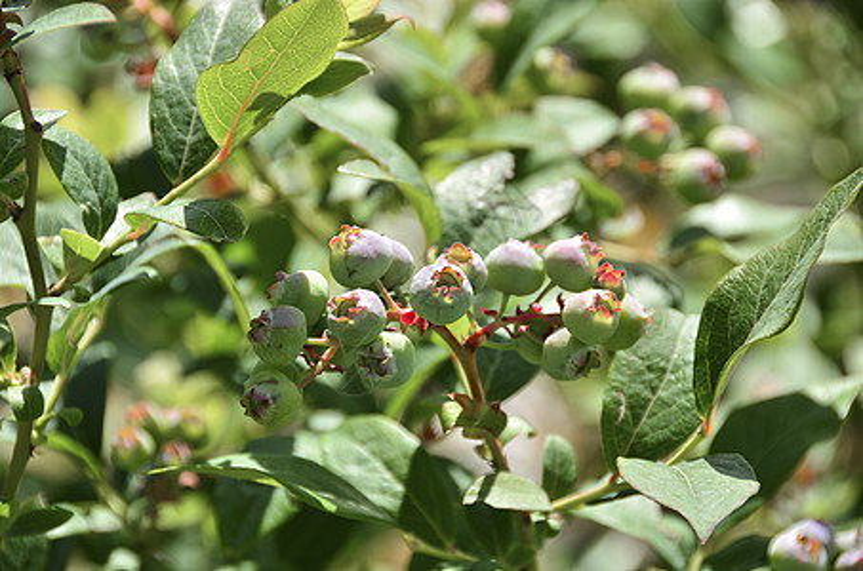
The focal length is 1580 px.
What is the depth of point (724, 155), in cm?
37.8
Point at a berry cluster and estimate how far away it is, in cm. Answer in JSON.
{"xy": [433, 303], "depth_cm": 24.5}
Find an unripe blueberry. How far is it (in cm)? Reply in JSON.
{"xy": [359, 255], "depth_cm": 24.8}
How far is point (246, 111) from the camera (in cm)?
25.9
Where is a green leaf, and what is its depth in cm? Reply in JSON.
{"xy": [652, 393], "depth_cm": 28.2}
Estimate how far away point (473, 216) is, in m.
0.303
